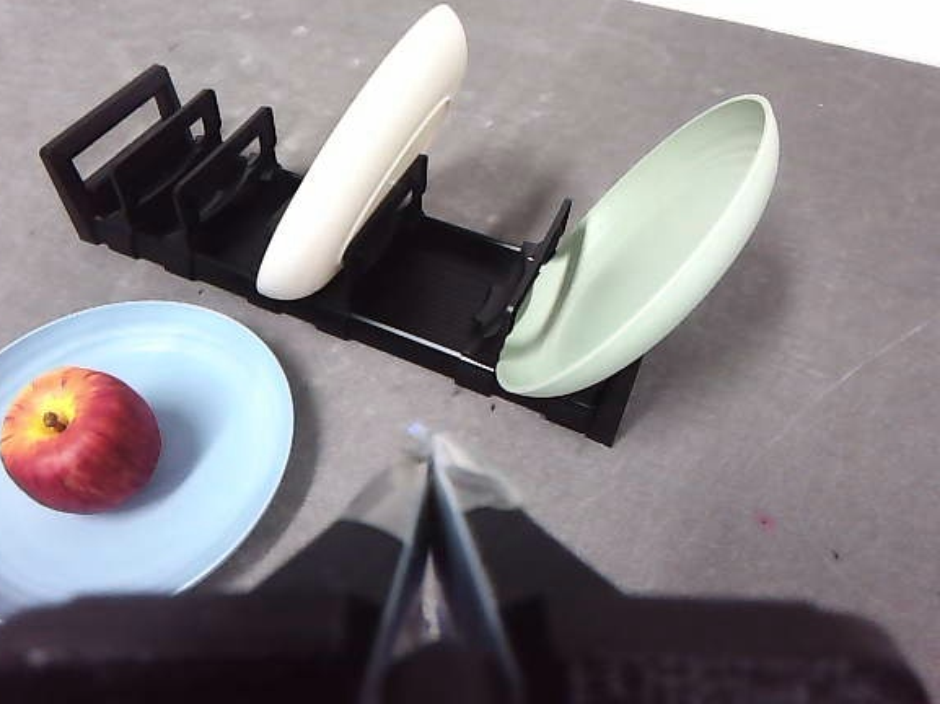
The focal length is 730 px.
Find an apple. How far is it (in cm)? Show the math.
Location: (79, 437)
Endpoints: (25, 387), (133, 495)
Apparent size = √((133 - 25)² + (495 - 387)²) = 153 px
Real size ≈ 7.6 cm
Distance = focal length × real size / apparent size = 730 × 7.6 / 153 = 36.3 cm
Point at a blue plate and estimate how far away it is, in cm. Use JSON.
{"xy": [209, 413], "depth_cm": 43.3}
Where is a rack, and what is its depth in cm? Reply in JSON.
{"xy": [419, 289], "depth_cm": 50.1}
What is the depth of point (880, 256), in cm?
52.7
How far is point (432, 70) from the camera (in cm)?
35.9
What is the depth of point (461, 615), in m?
0.094
